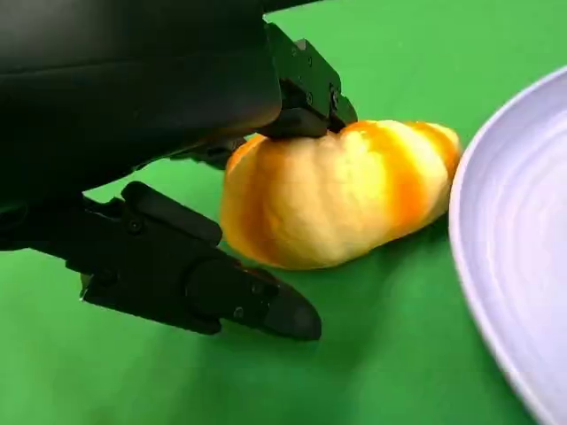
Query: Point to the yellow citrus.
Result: no yellow citrus visible
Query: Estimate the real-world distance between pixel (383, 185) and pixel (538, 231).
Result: 59 mm
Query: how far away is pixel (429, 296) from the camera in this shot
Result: 128 mm
